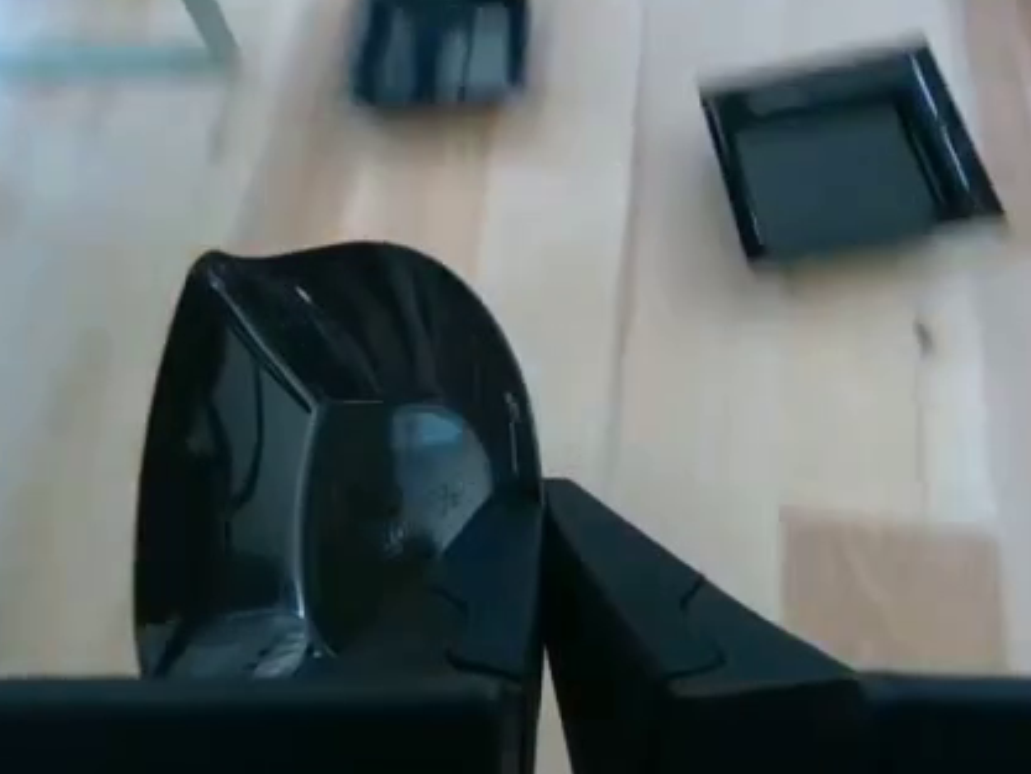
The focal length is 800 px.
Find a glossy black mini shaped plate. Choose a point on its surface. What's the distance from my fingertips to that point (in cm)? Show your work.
Where the fingertips would meet: at (542, 521), depth ≈ 11.0 cm
Glossy black mini shaped plate: at (844, 147), depth ≈ 22.1 cm
Forward = object depth − fingertip depth = 22.1 − 11.0 = 11.1 cm
Right of the fingertips ≈ 9.5 cm
Down from the fingertips ≈ -8.4 cm
Total distance = √(forward² + right² + down²) = √(11.1² + 9.5² + (-8.4)²) = 16.9 cm
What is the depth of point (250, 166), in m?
0.274
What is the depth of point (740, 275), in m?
0.220
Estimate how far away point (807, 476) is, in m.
0.195
